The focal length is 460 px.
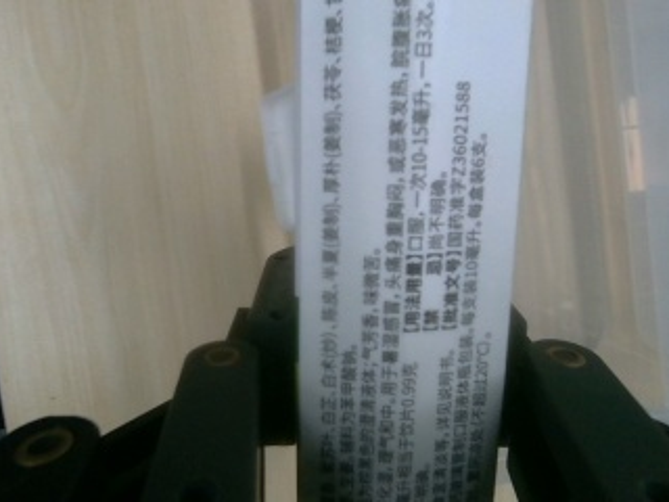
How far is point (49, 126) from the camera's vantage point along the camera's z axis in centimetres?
26.5

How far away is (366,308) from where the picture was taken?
6.5cm

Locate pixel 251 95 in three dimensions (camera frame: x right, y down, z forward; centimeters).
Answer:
(-5.1, -9.7, 28.1)

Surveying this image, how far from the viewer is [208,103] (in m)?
0.277

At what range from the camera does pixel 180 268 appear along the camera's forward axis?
281 mm

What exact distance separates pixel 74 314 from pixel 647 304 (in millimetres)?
388

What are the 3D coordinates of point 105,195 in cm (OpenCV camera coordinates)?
(-13.9, -3.4, 27.2)

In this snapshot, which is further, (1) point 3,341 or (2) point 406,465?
(1) point 3,341

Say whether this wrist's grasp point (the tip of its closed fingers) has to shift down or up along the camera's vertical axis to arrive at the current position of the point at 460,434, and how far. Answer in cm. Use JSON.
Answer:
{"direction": "down", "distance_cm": 2.2}

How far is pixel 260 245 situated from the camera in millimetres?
287

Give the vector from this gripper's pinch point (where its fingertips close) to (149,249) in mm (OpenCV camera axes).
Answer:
(-120, -7, 165)

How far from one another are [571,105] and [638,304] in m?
0.150

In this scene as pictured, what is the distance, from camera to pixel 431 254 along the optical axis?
0.064 meters

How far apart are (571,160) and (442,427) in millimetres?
297

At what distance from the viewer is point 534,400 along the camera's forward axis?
0.067 m

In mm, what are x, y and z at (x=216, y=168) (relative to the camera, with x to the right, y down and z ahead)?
(-73, -51, 280)

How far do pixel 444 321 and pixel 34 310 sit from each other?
0.284 metres

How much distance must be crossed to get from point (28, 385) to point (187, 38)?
0.233m

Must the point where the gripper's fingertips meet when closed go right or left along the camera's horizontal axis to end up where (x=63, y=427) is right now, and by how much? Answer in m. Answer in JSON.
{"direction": "left", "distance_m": 0.042}

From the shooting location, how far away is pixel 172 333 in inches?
11.11

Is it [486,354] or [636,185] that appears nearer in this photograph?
[486,354]

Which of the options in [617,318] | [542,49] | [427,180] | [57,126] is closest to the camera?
[427,180]

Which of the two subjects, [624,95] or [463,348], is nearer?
[463,348]

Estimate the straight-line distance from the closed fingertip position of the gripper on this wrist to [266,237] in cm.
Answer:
18.2

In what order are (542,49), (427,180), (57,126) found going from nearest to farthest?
(427,180), (57,126), (542,49)

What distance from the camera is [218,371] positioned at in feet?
0.224

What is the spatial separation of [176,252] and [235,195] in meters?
0.050
